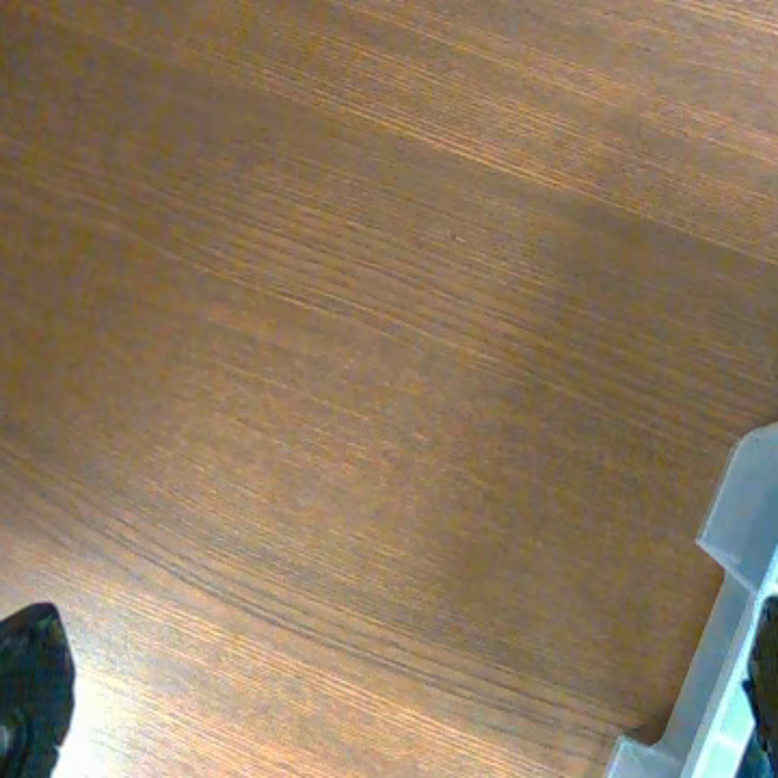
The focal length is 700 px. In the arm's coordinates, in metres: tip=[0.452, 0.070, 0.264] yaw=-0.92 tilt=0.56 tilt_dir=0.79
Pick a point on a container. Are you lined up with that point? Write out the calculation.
Container: at (776, 498)
Where the gripper would land: (458, 508)
Gap right in the image ≈ 0.115 m
Gap up in the image ≈ 0.013 m
Image right, in the arm's axes = (cos(yaw), sin(yaw)) = (cos(-0.92), sin(-0.92)) = (0.606, -0.796)
Image up, in the arm's axes = (-sin(yaw), cos(yaw)) = (0.796, 0.606)
Move = gap right · image right + gap up · image up = 0.115 · (0.606, -0.796) + 0.013 · (0.796, 0.606) = (0.080, -0.084) m
New position = tip + move = (0.452, 0.070) + (0.080, -0.084) = (0.532, -0.014) m
Distance to move = √(0.080² + (-0.084)²) = 0.116 m
Lined up (within 0.02 m)? 0.116 ≥ 0.02, so no
